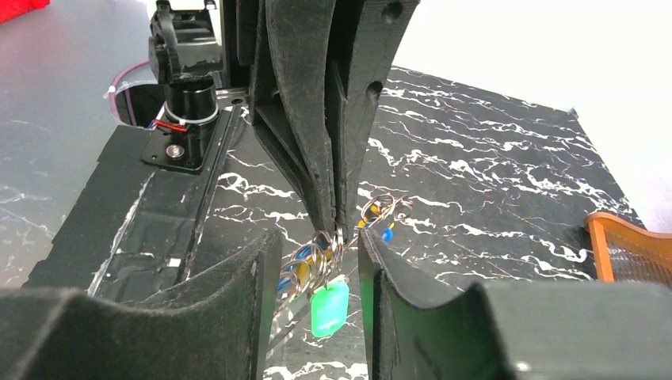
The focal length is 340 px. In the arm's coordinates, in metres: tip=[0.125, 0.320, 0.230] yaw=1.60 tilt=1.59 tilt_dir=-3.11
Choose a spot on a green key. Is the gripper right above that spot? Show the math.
Green key: at (330, 298)
Spot straight below the gripper: (303, 271)
Error right in the picture ≈ 0.017 m
Error up in the picture ≈ -0.008 m
Picture right, in the arm's axes = (cos(yaw), sin(yaw)) = (cos(1.60), sin(1.60)) = (-0.029, 1.000)
Picture up, in the arm's axes = (-sin(yaw), cos(yaw)) = (-1.000, -0.029)
Move = error right × picture right + error up × picture up = 0.017 × (-0.029, 1.000) + (-0.008) × (-1.000, -0.029) = (0.008, 0.017) m
Goal = tip + move = (0.125, 0.320) + (0.008, 0.017) = (0.133, 0.337) m
Length of the move = √(0.008² + 0.017²) = 0.019 m
Lined up (within 0.02 m)? 0.019 < 0.02, so yes
